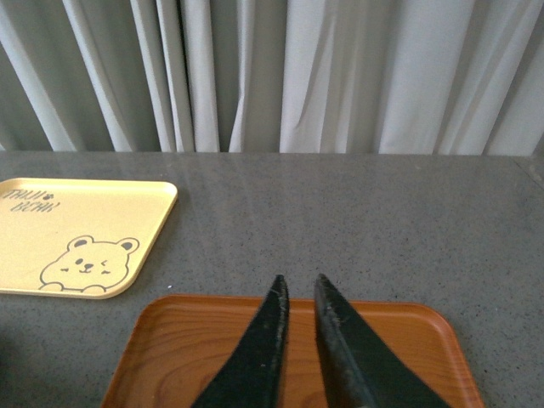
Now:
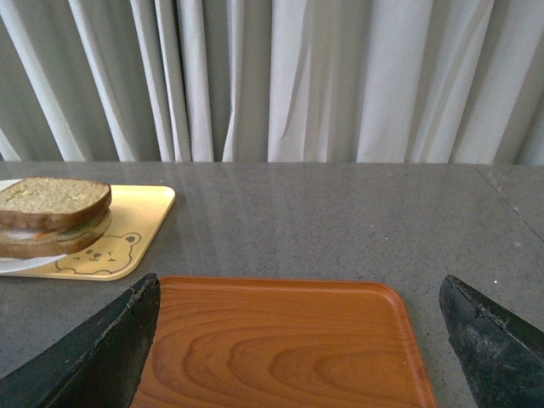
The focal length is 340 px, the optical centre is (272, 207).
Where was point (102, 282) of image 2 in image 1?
[94, 301]
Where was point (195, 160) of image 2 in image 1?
[199, 150]
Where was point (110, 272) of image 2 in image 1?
[104, 287]
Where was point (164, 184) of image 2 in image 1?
[165, 178]
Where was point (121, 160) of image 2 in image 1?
[117, 149]
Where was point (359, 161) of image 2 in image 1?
[382, 152]
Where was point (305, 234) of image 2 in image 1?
[328, 240]
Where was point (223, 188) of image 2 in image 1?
[231, 183]
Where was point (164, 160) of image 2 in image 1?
[164, 150]
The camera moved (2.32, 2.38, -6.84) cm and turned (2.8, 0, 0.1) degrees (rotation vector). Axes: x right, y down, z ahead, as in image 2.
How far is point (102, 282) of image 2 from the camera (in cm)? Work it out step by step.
Match in image 1: (94, 301)
Lens distortion: small
Without the rotation = (94, 301) rotated by (-2.8, 0, -0.1) degrees = (92, 319)
Shift in y = 319 - 282 = 37 px
Pixels from centre = 319 - 207 = 112 px
Depth = (focal length · move down - pixels from centre · move ahead) / shift = (340 · 2.38 - 112 · (-6.84)) / 37 = (809.2 - (-766.08)) / 37 = 1575.28 / 37 = 42.6 cm
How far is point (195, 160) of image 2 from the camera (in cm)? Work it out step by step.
Match in image 1: (199, 150)
Lens distortion: small
Without the rotation = (199, 150) rotated by (-2.8, 0, -0.1) degrees = (199, 167)
Shift in y = 167 - 160 = 7 px, too small to triangulate
Depth by eye ≈ 71.3 cm
